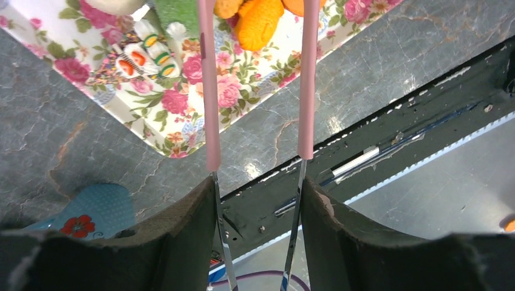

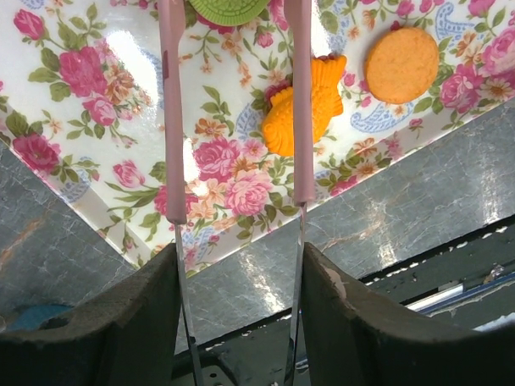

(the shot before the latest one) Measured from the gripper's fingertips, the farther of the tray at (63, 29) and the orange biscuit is the tray.
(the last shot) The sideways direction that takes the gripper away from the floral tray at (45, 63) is right.
